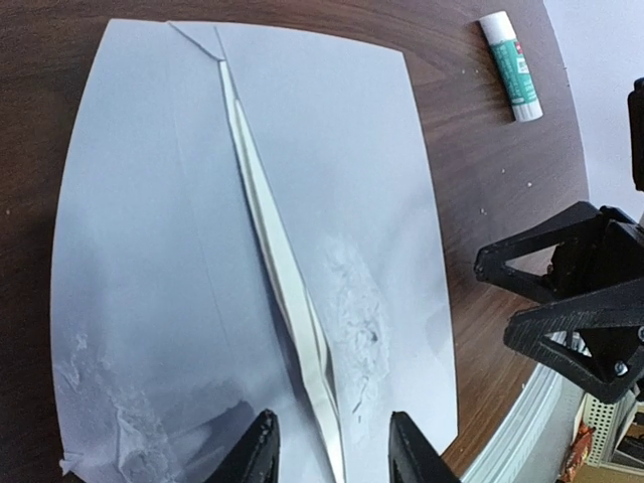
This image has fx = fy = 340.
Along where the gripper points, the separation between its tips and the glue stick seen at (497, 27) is 19 cm.
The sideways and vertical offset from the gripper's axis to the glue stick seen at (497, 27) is 12 cm right and 16 cm up.
